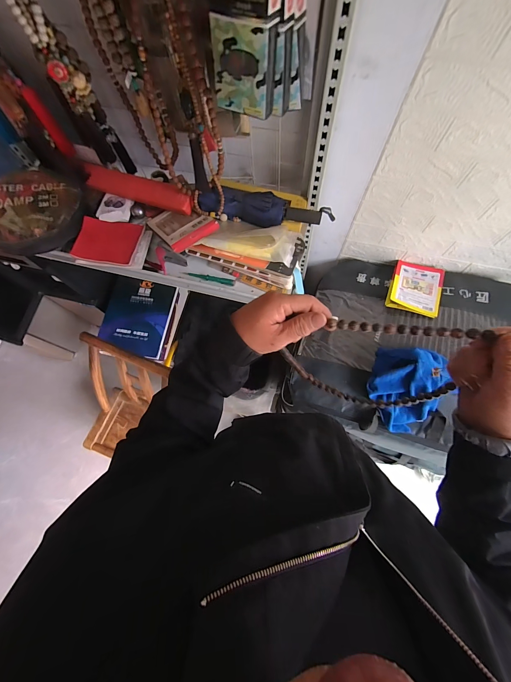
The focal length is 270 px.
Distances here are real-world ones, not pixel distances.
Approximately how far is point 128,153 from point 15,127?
253 millimetres

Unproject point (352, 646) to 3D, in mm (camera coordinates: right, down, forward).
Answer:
(58, 181, 159)

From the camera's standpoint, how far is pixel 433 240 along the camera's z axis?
2.745 ft

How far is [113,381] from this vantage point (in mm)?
1345

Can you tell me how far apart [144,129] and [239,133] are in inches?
10.47

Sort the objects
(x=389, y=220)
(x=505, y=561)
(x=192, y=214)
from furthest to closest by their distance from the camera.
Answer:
(x=389, y=220) → (x=192, y=214) → (x=505, y=561)

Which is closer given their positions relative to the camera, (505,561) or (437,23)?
(505,561)

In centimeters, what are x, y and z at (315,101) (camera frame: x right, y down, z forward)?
(11.5, -45.8, 51.6)

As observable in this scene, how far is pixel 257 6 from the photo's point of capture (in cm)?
33.9

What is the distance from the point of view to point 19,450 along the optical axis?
1545 mm

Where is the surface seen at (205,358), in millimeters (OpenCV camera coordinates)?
(-64, 22, 342)

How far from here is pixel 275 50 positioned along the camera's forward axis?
39.8cm

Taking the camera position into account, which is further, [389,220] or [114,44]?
[389,220]

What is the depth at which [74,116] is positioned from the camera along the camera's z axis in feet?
1.931

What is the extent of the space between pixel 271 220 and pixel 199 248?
198 mm

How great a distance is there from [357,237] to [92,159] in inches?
32.89

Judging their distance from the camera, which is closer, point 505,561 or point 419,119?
point 505,561

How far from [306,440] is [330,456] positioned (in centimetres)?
3.7

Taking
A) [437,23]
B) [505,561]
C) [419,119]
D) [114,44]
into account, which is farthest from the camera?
[419,119]

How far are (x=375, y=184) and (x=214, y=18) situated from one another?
0.504 meters

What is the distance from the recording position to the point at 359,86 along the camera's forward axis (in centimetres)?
53.2

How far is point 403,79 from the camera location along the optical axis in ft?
1.638

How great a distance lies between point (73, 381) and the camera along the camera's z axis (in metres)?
1.679
